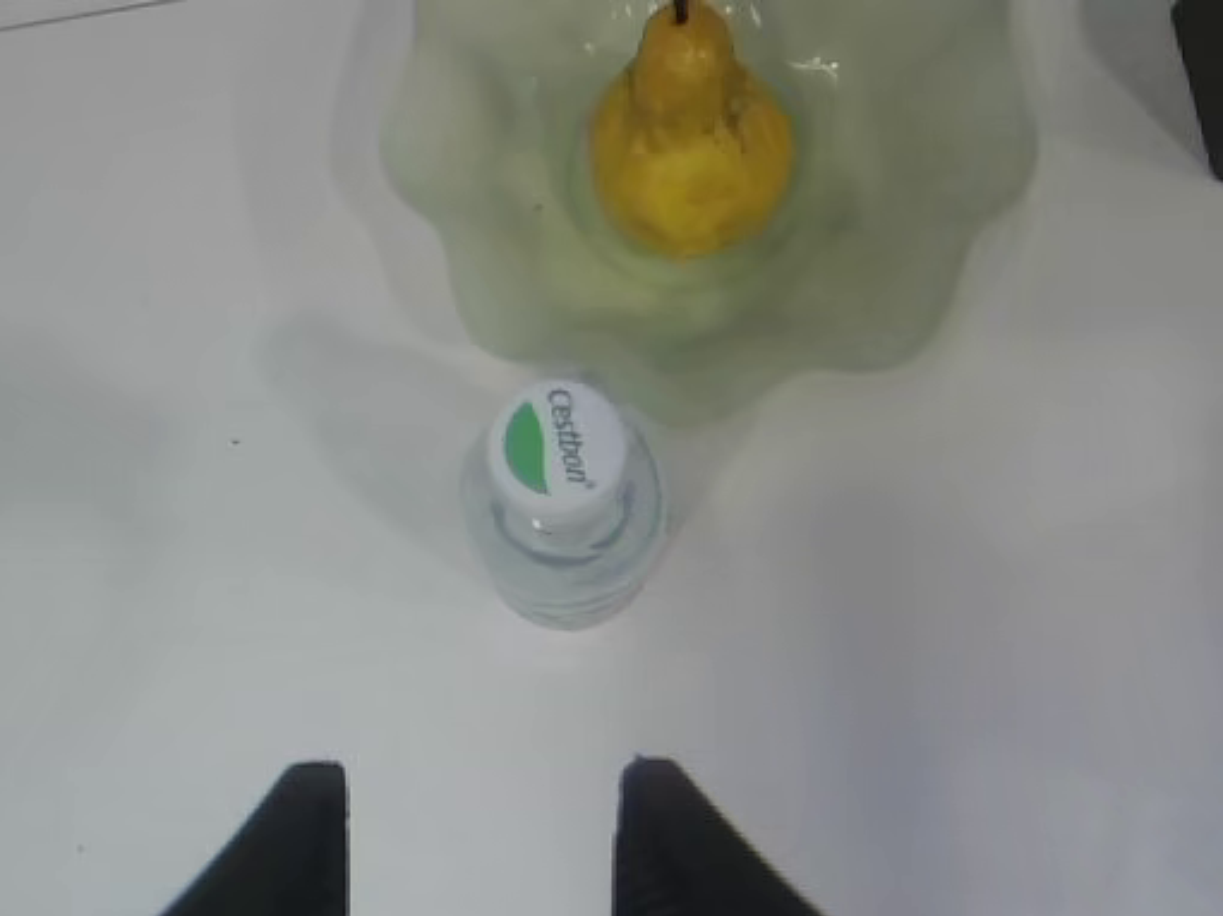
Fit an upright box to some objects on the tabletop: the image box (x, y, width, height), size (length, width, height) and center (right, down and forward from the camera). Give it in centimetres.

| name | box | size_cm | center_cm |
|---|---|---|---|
| clear plastic water bottle | [463, 381, 204, 247] | [5.1, 4.3, 17.6] | [-1.3, 2.5, 34.9] |

